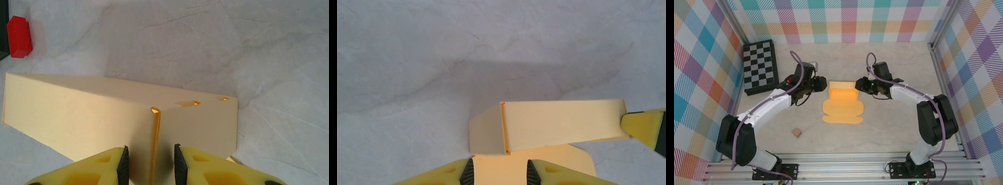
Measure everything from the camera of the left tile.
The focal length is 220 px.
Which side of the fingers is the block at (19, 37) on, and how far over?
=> 215 mm to the left.
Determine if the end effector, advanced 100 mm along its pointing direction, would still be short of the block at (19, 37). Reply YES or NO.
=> YES.
